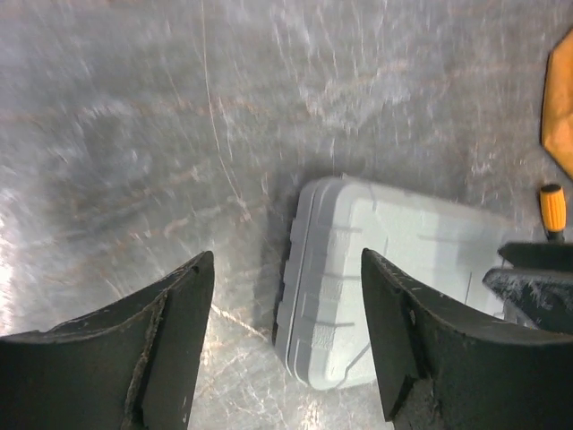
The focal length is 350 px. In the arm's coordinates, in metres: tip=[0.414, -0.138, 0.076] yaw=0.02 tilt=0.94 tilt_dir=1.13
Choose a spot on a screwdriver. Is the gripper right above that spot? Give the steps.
Screwdriver: at (551, 196)
Spot straight below the gripper: (233, 245)
Offset right in the picture ≈ 0.367 m
Offset up in the picture ≈ 0.027 m
Picture right, in the arm's axes = (cos(yaw), sin(yaw)) = (cos(0.02), sin(0.02)) = (1.000, 0.020)
Picture up, in the arm's axes = (-sin(yaw), cos(yaw)) = (-0.020, 1.000)
Move = offset right × picture right + offset up × picture up = 0.367 × (1.000, 0.020) + 0.027 × (-0.020, 1.000) = (0.366, 0.034) m
New position = tip + move = (0.414, -0.138) + (0.366, 0.034) = (0.780, -0.104) m
Length of the move = √(0.366² + 0.034²) = 0.368 m
Lined up (within 0.02 m)? 0.368 ≥ 0.02, so no
